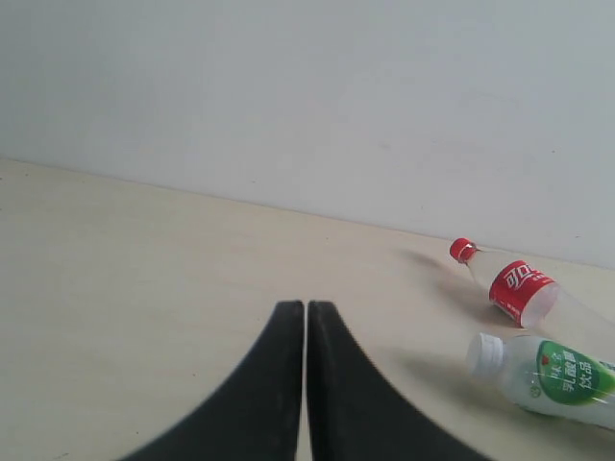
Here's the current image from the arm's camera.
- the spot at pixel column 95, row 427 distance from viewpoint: 32.5 centimetres
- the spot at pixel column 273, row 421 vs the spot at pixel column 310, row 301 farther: the spot at pixel column 310, row 301
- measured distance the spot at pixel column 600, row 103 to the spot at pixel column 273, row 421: 71.6 centimetres
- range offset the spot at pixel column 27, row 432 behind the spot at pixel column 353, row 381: 23.1 centimetres
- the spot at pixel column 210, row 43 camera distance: 59.2 centimetres
